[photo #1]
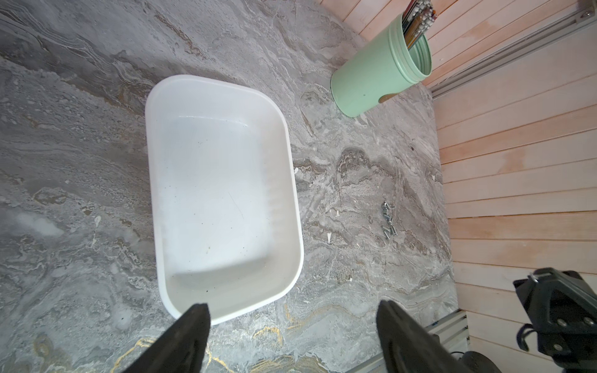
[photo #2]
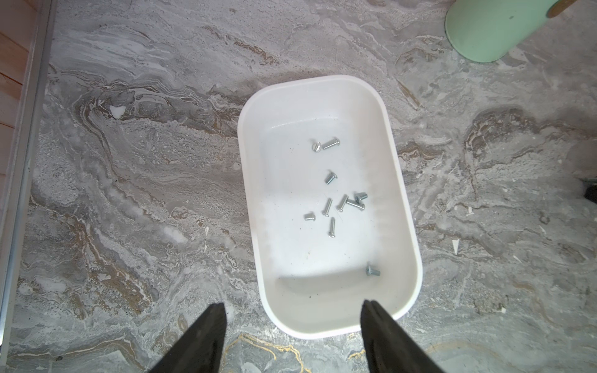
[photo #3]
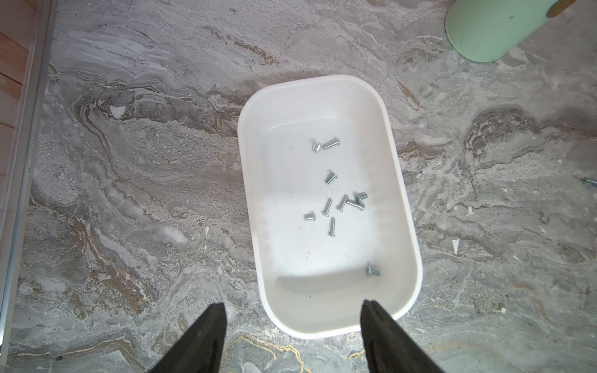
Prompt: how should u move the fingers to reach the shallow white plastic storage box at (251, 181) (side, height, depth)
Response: Estimate: 0.043 m left, 0.000 m up and 0.131 m forward.

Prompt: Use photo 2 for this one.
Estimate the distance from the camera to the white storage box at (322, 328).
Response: It's 0.200 m away.

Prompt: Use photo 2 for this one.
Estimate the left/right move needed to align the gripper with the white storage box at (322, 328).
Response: About 0.028 m right, I think.

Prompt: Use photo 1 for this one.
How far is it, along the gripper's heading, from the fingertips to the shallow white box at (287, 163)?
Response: Approx. 0.205 m.

